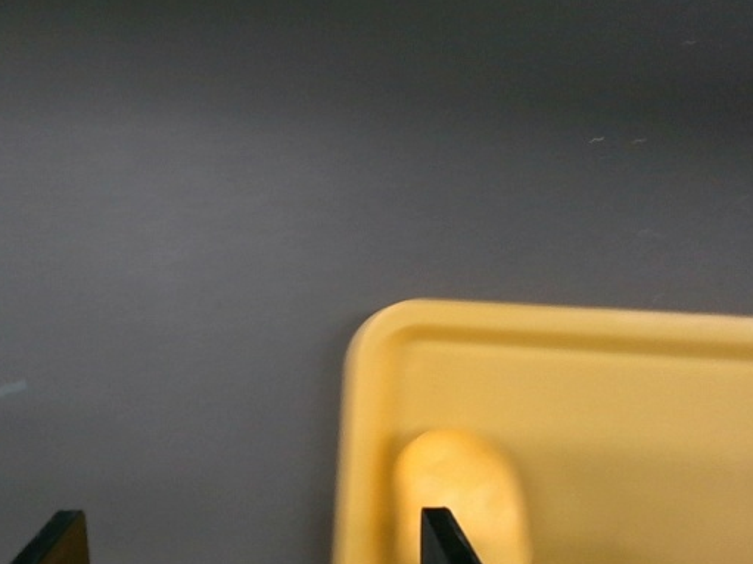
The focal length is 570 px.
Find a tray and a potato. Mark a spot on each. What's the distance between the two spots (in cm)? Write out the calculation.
Tray: pixel (643, 399), depth ≈ 32.9 cm
Potato: pixel (464, 480), depth ≈ 30.5 cm
Gap across the image ≈ 11.8 cm
Depth gap = 32.9 − 30.5 = 2.4 cm
Straight-line distance = √(gap across the image² + depth gap²) = √(11.8² + 2.4²) = 12.0 cm
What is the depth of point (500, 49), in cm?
34.2
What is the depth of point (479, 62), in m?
0.344
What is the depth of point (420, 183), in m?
0.349
